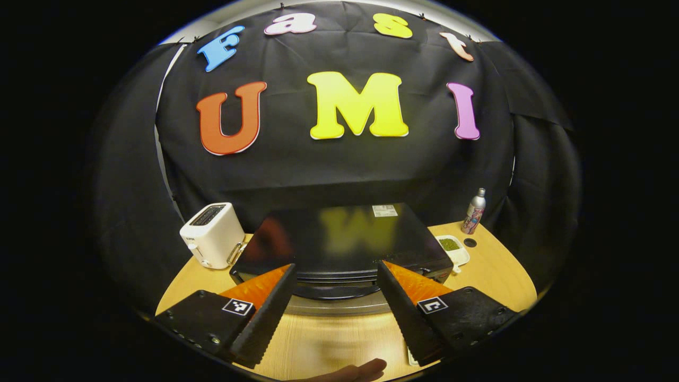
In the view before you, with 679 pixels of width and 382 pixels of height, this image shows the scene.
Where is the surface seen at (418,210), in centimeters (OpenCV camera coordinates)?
(30.4, 6.9, 58.3)

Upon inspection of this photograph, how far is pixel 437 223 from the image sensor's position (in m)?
0.616

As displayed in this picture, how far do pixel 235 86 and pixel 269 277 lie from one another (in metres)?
0.673

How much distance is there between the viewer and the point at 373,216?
0.307m

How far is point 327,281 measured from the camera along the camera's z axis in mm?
173

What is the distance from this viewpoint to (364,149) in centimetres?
49.8

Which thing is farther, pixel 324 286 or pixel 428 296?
pixel 324 286

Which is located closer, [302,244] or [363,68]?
[302,244]

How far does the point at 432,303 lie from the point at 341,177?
1.571 ft

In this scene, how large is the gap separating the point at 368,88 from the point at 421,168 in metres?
0.350

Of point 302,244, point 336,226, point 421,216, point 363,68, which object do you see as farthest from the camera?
point 421,216

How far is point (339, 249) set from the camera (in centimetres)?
22.4

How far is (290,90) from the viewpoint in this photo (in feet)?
1.420

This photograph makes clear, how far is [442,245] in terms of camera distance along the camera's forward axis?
39.4 cm

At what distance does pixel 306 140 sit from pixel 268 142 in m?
0.125

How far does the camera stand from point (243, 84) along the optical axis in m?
0.406

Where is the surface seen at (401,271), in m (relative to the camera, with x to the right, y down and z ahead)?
(0.052, 0.070, 0.117)

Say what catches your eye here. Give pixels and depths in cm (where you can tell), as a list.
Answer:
- black electric oven (339, 241): 24.2 cm
- small white tray (453, 248): 37.1 cm
- white toaster (213, 234): 32.9 cm
- slim bottle (475, 211): 38.9 cm
- wooden table (493, 276)
